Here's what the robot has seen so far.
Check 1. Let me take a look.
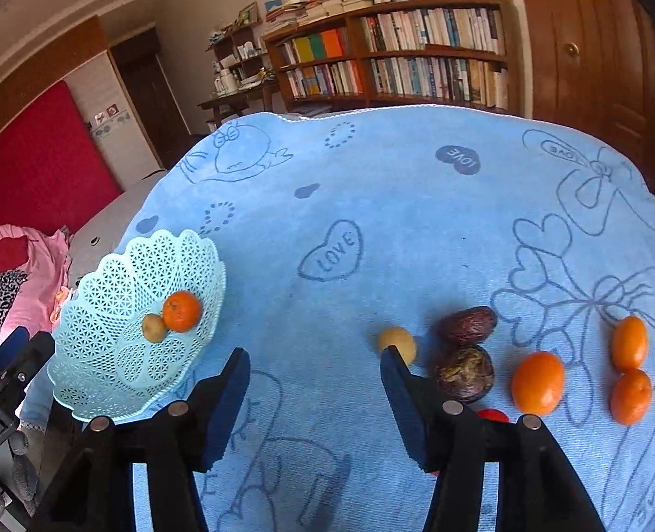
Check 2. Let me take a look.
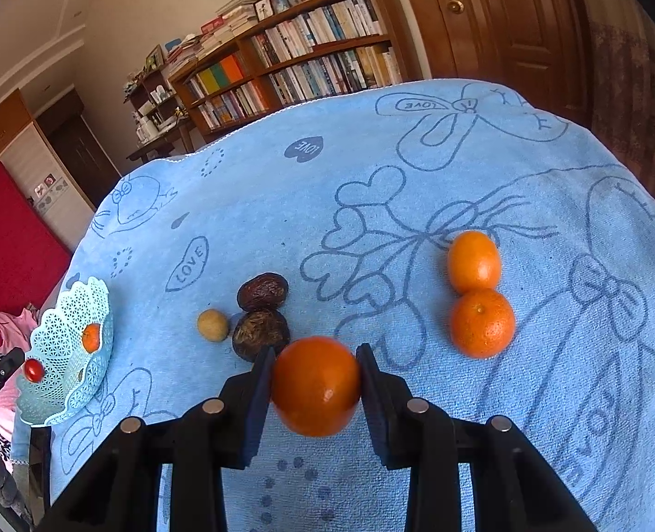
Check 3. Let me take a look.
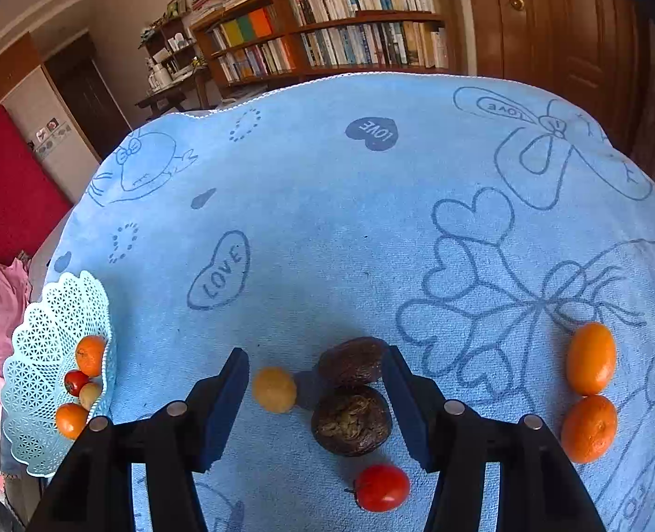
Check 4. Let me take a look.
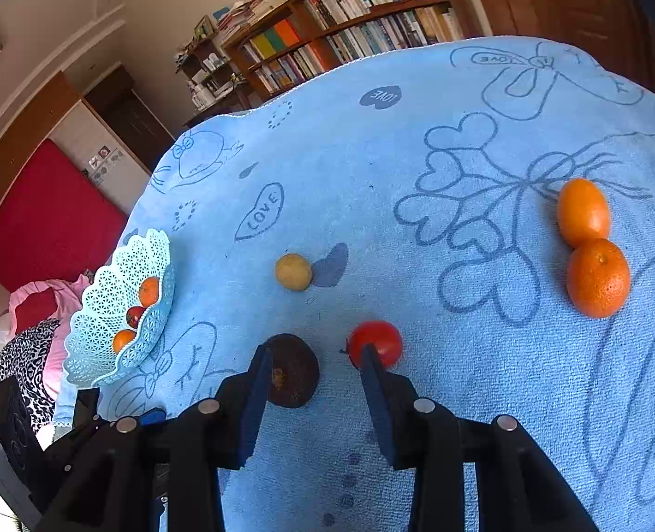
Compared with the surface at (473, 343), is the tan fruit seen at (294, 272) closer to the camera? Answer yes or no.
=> No
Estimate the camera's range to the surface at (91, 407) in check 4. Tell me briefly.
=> The surface at (91, 407) in check 4 sits about 22.9 cm away.
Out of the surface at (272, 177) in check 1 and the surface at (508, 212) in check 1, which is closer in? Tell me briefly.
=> Closer: the surface at (508, 212) in check 1
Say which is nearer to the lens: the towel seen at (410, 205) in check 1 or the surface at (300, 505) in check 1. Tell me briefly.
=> That's the surface at (300, 505) in check 1.
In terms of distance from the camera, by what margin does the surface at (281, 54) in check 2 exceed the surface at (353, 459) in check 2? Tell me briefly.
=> 105.7 cm behind.
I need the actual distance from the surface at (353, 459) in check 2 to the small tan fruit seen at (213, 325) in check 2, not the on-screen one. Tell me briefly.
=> Approximately 14.2 cm.
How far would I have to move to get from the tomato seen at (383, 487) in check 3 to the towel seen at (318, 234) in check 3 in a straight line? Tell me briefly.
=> Just about 18.7 cm.
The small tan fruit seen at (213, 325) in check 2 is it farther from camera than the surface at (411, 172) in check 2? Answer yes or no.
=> No
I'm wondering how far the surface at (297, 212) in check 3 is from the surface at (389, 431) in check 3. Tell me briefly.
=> My estimate is 19.3 cm.
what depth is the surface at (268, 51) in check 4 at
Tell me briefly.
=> Maybe 151.4 cm.
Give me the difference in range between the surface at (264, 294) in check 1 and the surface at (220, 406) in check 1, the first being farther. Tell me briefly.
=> By about 18.0 cm.
